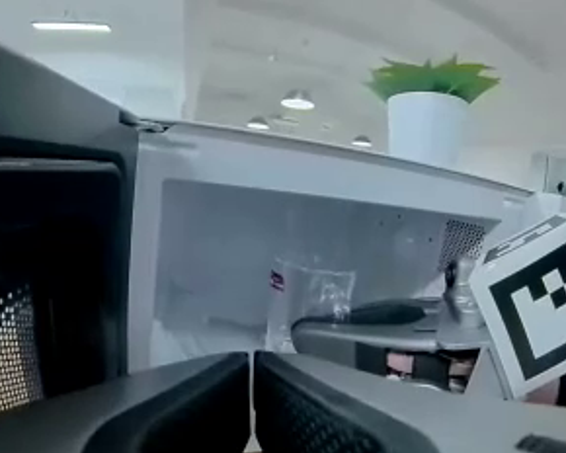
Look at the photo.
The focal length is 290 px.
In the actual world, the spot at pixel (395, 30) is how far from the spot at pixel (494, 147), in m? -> That's roughly 3.763 m.
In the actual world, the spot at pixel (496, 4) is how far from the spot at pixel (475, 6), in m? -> That's roughly 0.328 m.
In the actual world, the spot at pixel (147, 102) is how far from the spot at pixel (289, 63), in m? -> That's roughly 3.173 m.
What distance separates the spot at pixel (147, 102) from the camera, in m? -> Approximately 5.338 m.
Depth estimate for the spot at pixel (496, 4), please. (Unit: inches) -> I'd say 128.4 in.
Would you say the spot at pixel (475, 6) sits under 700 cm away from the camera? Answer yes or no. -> yes
